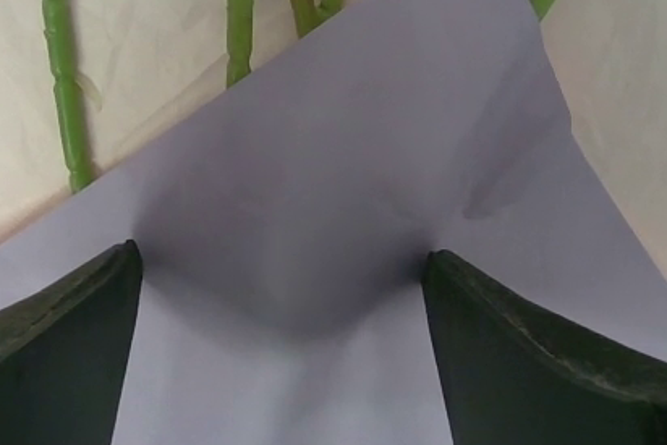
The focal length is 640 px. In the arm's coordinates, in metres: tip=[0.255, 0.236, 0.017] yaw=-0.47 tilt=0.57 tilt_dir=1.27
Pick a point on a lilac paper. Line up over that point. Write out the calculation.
Lilac paper: pixel (282, 442)
Going straight down, the gripper lands at: (284, 250)
Gap right in the image ≈ -0.001 m
Gap up in the image ≈ -0.059 m
Image right, in the arm's axes = (cos(yaw), sin(yaw)) = (cos(-0.47), sin(-0.47)) = (0.892, -0.453)
Image up, in the arm's axes = (-sin(yaw), cos(yaw)) = (0.453, 0.892)
Move = gap right × image right + gap up × image up = -0.001 × (0.892, -0.453) + (-0.059) × (0.453, 0.892) = (-0.028, -0.052) m
Target = tip + move = (0.255, 0.236) + (-0.028, -0.052) = (0.227, 0.184) m
Distance to move = √((-0.028)² + (-0.052)²) = 0.059 m
Lined up already (within 0.02 m)? 0.059 ≥ 0.02, so no
